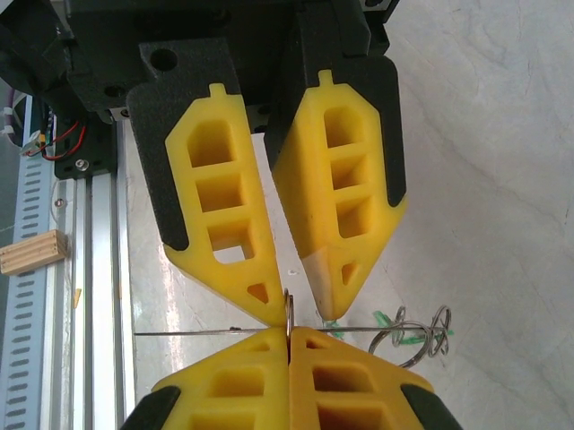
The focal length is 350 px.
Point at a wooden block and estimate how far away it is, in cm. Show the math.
Location: (24, 255)
Endpoints: (28, 239), (37, 267)
Size in pixels = sqrt((37 - 28)^2 + (267 - 239)^2) = 29 px
Real size ≈ 3.1 cm
Depth = focal length * real size / size in pixels = 350 * 3.1 / 29 = 37.4 cm
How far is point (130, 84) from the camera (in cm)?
9.7
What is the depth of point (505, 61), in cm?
42.1
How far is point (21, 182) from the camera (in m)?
0.41
